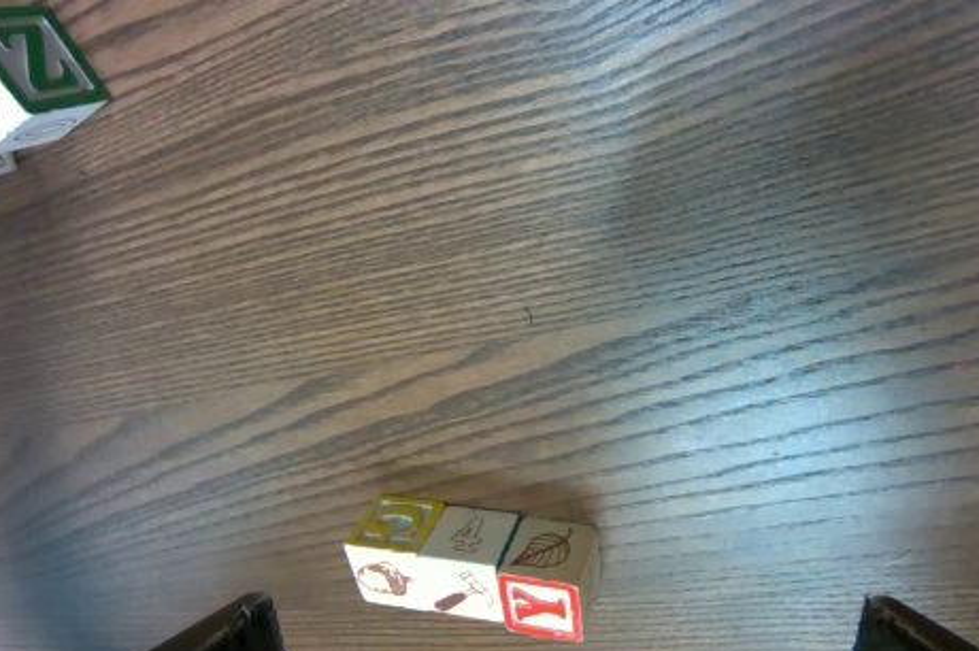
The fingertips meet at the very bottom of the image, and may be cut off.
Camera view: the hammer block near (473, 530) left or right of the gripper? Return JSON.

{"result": "left"}

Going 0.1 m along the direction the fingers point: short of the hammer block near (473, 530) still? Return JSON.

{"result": true}

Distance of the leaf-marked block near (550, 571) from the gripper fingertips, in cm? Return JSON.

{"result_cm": 15.0}

